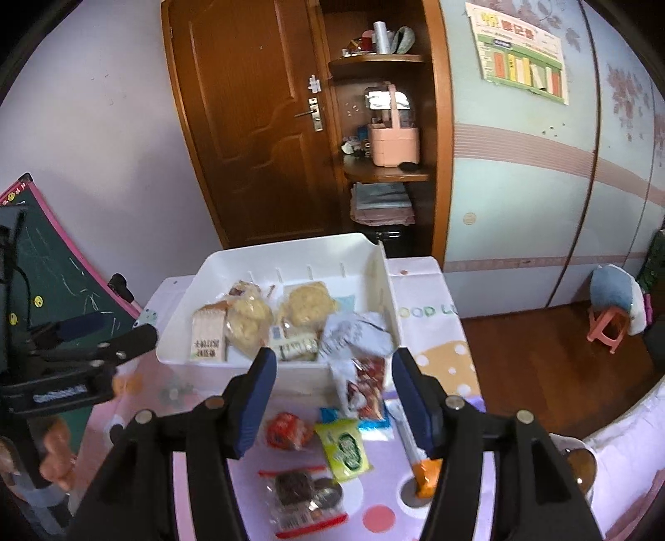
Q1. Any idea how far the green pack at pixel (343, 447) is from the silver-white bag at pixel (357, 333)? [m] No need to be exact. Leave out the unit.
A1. 0.12

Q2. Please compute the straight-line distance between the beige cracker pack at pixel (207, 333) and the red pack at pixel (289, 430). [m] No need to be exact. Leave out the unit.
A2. 0.19

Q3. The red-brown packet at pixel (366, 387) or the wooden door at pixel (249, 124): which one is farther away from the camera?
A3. wooden door

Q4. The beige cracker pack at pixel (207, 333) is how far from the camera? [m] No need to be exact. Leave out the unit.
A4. 0.34

